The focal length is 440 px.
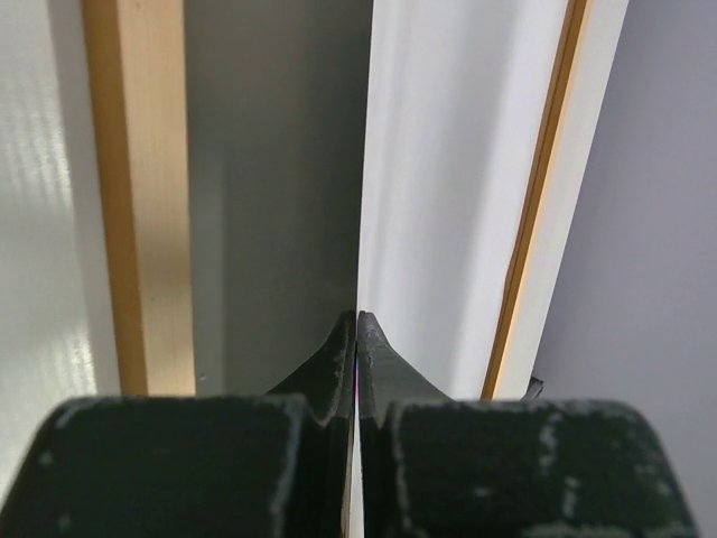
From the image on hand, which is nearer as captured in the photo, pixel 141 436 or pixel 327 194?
pixel 141 436

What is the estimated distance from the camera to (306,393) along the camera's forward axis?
0.271 feet

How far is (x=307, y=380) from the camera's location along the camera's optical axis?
0.090 m

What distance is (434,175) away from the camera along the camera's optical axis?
0.237 metres

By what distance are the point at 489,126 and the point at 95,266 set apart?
0.764ft

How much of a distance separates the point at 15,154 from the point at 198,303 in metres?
0.066

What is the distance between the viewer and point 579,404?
1.36 inches

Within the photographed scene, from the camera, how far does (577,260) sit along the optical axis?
64.0cm

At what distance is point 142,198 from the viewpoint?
4.55 inches

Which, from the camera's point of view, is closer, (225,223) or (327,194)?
(225,223)

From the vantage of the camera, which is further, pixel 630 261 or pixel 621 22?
pixel 630 261

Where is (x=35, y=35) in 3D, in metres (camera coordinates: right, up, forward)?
(-0.070, 0.051, 0.093)

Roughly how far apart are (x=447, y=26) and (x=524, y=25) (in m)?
0.093

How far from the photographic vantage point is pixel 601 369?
657 mm

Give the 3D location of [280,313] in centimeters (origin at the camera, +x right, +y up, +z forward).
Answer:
(-3.3, -1.6, 17.5)

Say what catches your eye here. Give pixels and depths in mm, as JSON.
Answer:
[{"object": "thin sheet", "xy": [448, 168], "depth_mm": 248}, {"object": "pale rail", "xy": [136, 191], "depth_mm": 114}]

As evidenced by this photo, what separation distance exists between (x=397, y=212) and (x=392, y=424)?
18.9 cm

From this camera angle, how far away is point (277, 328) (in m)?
0.176
